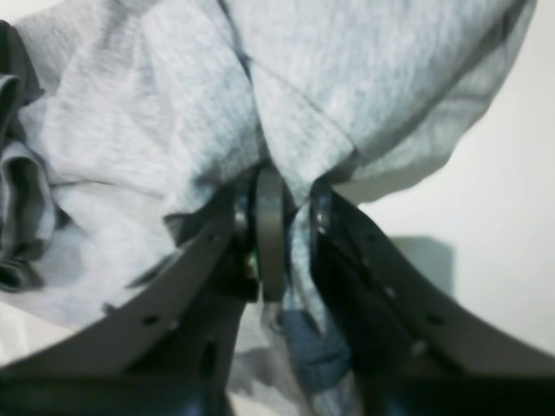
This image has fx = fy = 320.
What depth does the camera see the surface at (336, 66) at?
Along the camera's viewing axis, the surface at (336, 66) is 3.7 inches out.
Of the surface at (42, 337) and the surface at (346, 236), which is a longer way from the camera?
Comparing how far the surface at (42, 337) and the surface at (346, 236) are from the camera, the farther is the surface at (42, 337).
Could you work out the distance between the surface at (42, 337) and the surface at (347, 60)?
The distance from the surface at (42, 337) to the surface at (347, 60) is 10.2 inches.
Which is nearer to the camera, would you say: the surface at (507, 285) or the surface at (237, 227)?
Depth-wise, of the surface at (507, 285) and the surface at (237, 227), the nearer is the surface at (237, 227).
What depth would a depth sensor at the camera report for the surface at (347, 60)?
Looking through the camera, the surface at (347, 60) is about 3.7 inches away.
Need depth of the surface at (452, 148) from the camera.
From where the picture was taken, the surface at (452, 148) is about 5.1 inches away.
